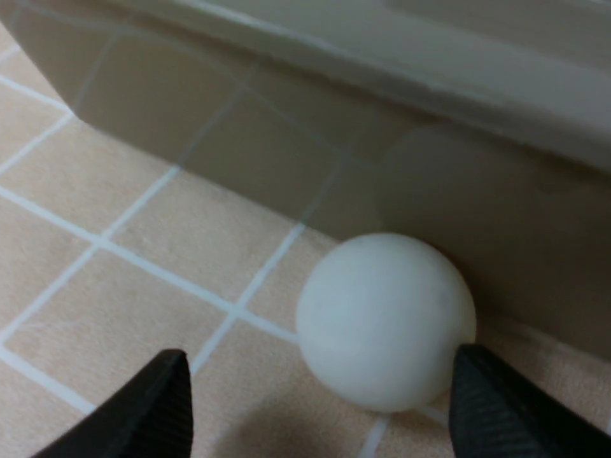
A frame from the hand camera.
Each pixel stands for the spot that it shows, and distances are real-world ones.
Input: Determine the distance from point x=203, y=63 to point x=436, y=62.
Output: 5.7 centimetres
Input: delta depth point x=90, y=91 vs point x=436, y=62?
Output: 8.8 centimetres
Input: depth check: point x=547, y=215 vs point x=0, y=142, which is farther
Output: point x=0, y=142
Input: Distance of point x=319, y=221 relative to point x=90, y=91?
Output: 7.6 centimetres
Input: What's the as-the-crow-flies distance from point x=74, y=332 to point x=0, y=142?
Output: 7.8 centimetres
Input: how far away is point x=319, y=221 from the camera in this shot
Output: 16.4 centimetres
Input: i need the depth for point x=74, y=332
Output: 15.0 centimetres
